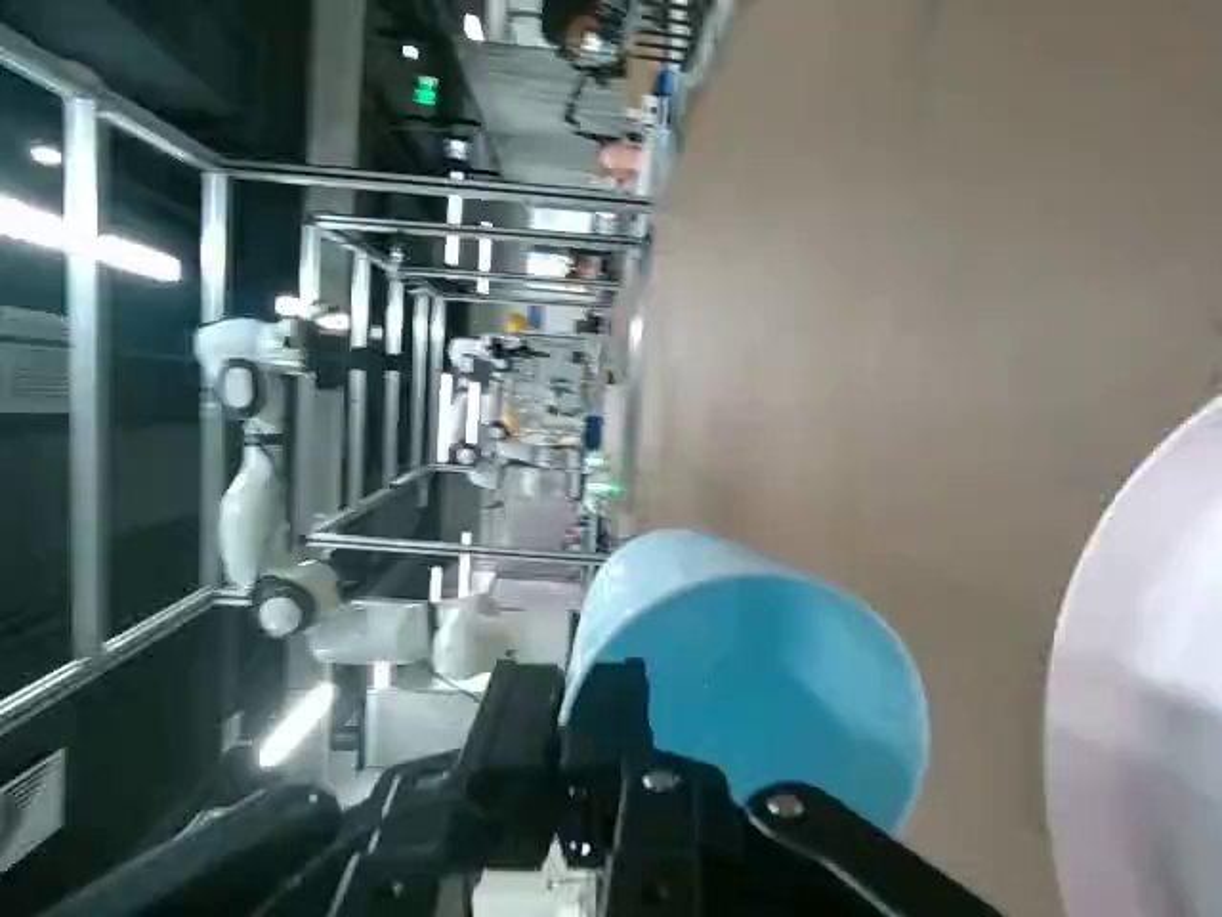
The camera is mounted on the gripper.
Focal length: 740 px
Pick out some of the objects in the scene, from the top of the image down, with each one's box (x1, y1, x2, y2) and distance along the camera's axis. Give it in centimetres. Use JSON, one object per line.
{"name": "metal frame", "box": [0, 25, 653, 736], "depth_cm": 139.0}
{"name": "green exit sign", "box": [412, 75, 439, 107], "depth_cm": 599.1}
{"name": "white plate", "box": [1044, 399, 1222, 917], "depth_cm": 18.1}

